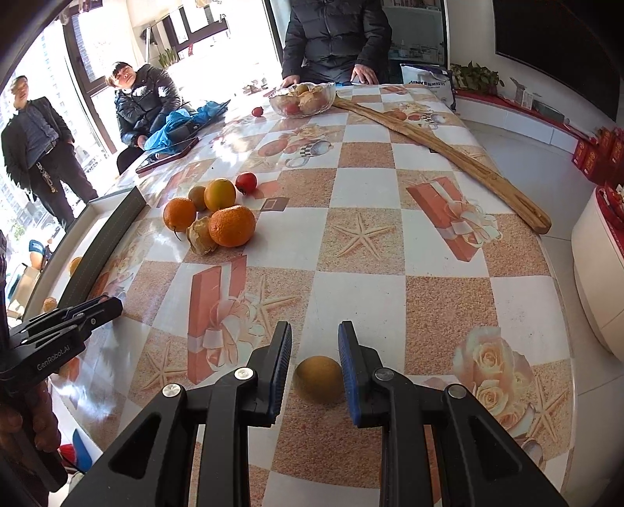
[request] Which is the closer of the two, the surface at (433, 227) or the surface at (390, 199)?
A. the surface at (390, 199) B. the surface at (433, 227)
[reply] B
[request] Camera-to-surface at (304, 409) range?
A. 113 millimetres B. 59 millimetres
[reply] A
[request] Are the camera and the surface at (317, 423) more than 200 millimetres apart?
A. No B. Yes
[reply] A
[request] Quick one: the surface at (486, 169) or the surface at (486, 401), which is farther out from the camera?
A. the surface at (486, 169) B. the surface at (486, 401)
[reply] A
[request] From the camera, how far is the surface at (332, 212)?
A. 313 millimetres B. 127 millimetres C. 199 millimetres
[reply] C
[request] Quick check: how far is the surface at (332, 212) from the surface at (486, 169)?
A. 171 millimetres B. 310 millimetres C. 94 millimetres D. 52 millimetres
[reply] A
